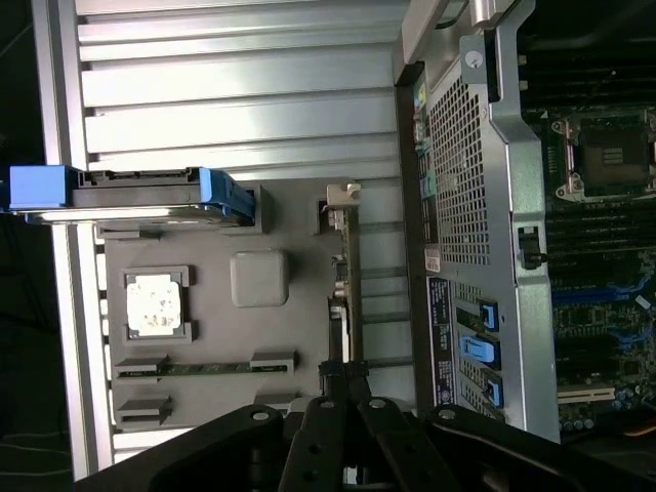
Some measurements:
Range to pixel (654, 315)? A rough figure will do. Roughly 343 mm.
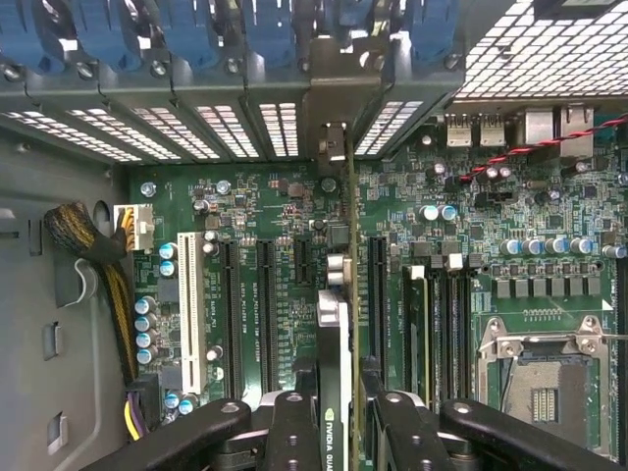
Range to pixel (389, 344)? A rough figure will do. Roughly 218 mm.
